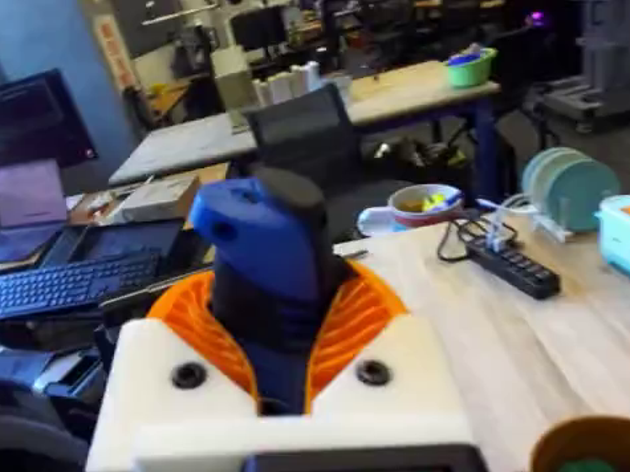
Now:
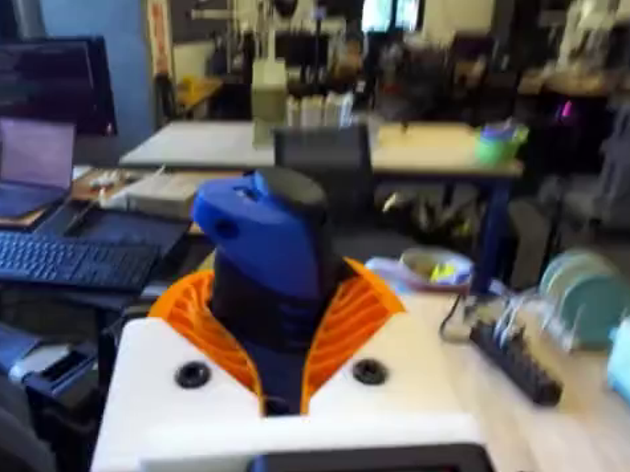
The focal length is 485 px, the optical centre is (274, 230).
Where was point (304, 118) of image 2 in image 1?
[274, 94]
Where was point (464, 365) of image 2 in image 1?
[466, 280]
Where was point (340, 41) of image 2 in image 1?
[295, 11]
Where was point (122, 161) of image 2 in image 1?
[111, 180]
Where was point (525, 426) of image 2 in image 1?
[531, 320]
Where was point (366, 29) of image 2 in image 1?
out of view
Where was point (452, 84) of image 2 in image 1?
[416, 20]
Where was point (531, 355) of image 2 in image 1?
[526, 257]
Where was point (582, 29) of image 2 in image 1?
out of view
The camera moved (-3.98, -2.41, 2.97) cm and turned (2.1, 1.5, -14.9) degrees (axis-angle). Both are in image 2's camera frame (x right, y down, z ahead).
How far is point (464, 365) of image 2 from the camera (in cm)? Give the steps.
In image 1: (466, 280)
Lens distortion: small
With the camera's turn undone = (466, 280) rotated by (-2.1, -1.5, 14.9) degrees = (431, 343)
Disparity in x = 431 - 464 = -33 px
Pixels from centre = 431 - 274 = 157 px
Depth = (focal length * move right - pixels from centre * move ahead) / disparity = (485 * (-3.98) - 157 * 2.97) / (-33) = (-1930.3 - 466.29) / (-33) = -2396.59 / (-33) = 72.6 cm
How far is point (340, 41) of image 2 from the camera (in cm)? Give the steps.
In image 1: (295, 11)
Lens distortion: small
With the camera's turn undone = (295, 11) rotated by (-2.1, -1.5, 14.9) degrees = (335, 43)
Disparity in x = 335 - 340 = -5 px, too small to triangulate
Depth ~ 393.2 cm
